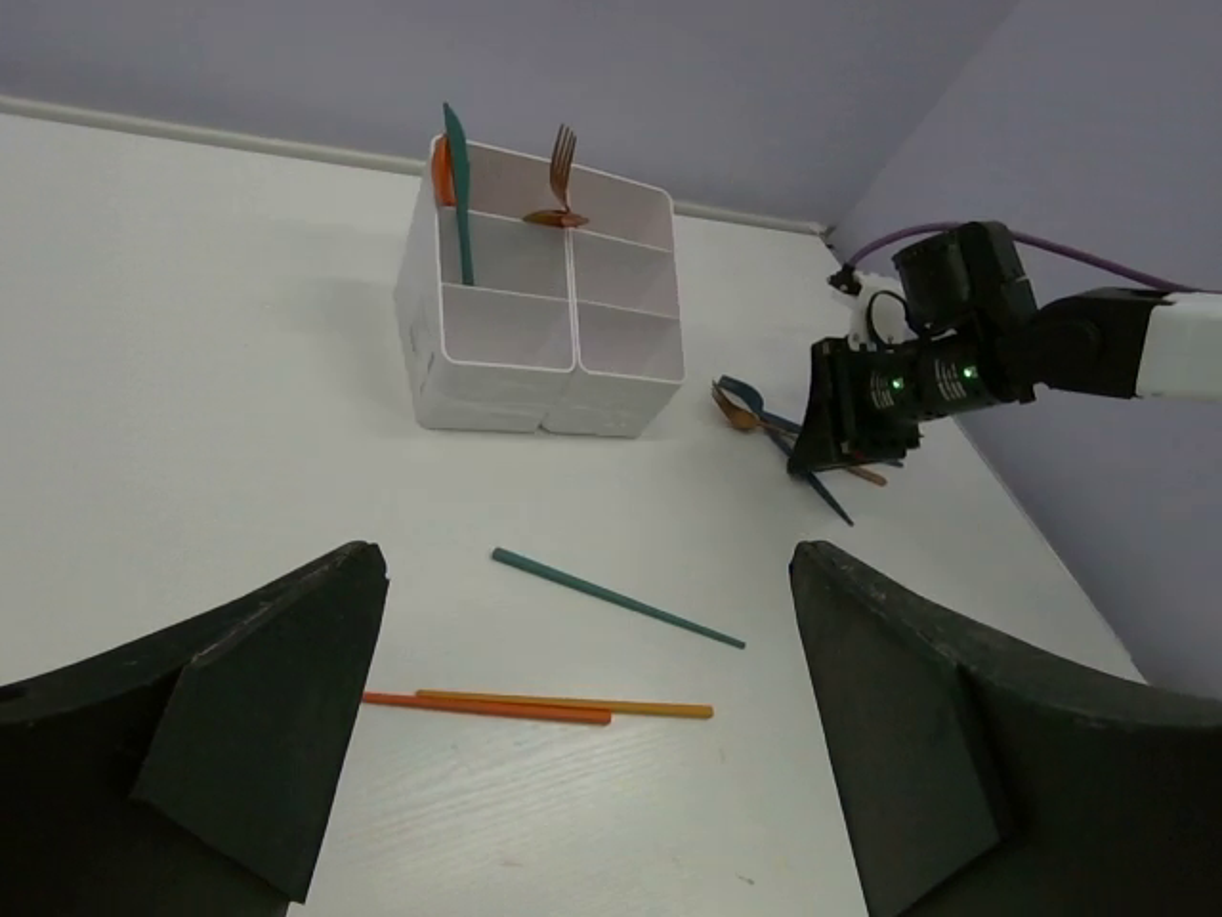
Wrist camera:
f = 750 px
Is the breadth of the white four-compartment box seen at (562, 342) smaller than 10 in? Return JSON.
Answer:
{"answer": true}
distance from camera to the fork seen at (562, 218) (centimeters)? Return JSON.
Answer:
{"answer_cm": 51.6}
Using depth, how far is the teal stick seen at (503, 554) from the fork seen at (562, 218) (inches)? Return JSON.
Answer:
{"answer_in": 9.2}
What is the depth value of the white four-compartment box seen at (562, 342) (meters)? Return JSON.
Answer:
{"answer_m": 0.515}
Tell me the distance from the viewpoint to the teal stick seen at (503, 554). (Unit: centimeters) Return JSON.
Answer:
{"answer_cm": 47.6}
